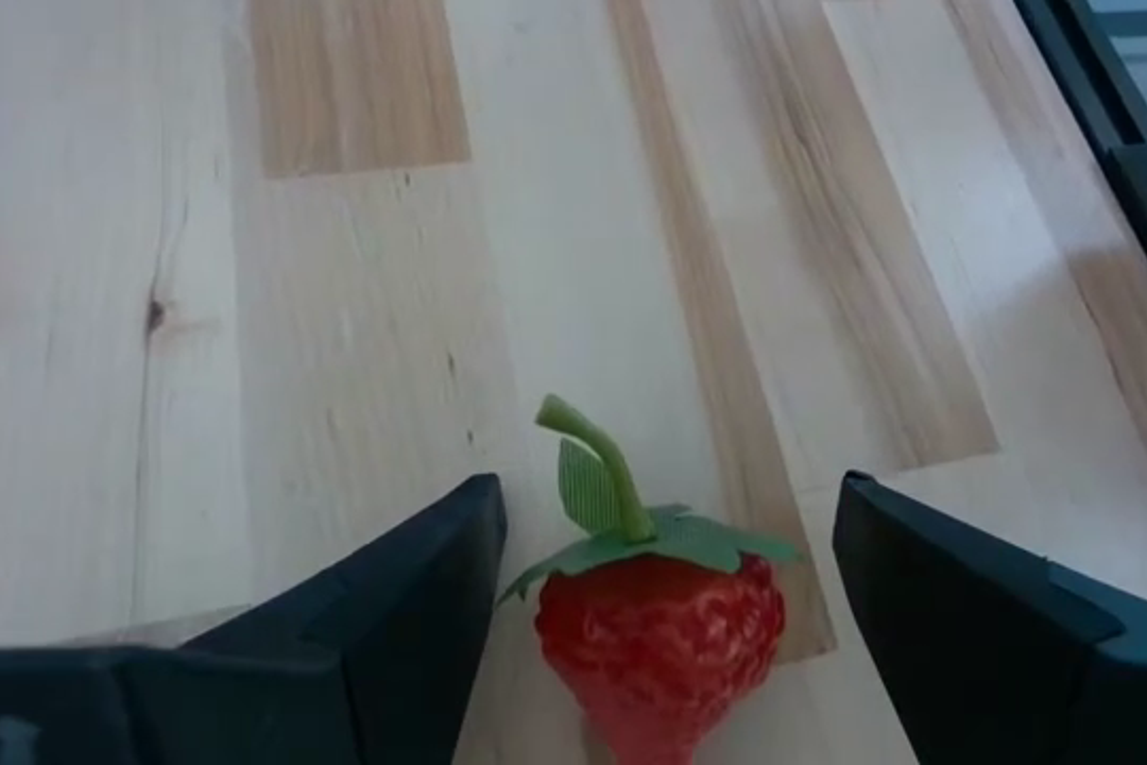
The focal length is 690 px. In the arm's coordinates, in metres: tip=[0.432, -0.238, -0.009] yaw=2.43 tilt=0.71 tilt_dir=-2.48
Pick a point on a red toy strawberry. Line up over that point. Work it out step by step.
Red toy strawberry: pixel (659, 625)
Spot straight below the gripper: (660, 510)
Error right in the picture ~ -0.003 m
Error up in the picture ~ -0.017 m
Picture right, in the arm's axes = (cos(yaw), sin(yaw)) = (cos(2.43), sin(2.43)) = (-0.757, 0.653)
Picture up, in the arm's axes = (-sin(yaw), cos(yaw)) = (-0.653, -0.757)
Move = error right * picture right + error up * picture up = -0.003 * (-0.757, 0.653) + (-0.017) * (-0.653, -0.757) = (0.013, 0.011) m
Target = tip + move = (0.432, -0.238) + (0.013, 0.011) = (0.445, -0.227) m
Length of the move = sqrt(0.013**2 + 0.011**2) = 0.017 m
Already lined up (within 0.02 m)? 0.017 < 0.02, so yes
